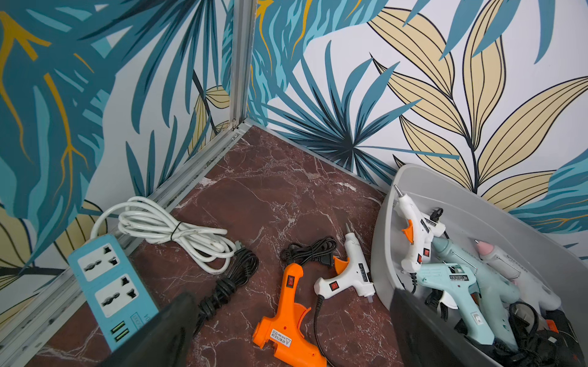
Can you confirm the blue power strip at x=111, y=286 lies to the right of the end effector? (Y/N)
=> N
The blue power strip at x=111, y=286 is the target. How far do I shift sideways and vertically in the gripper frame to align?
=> 22.1 cm left and 13.0 cm down
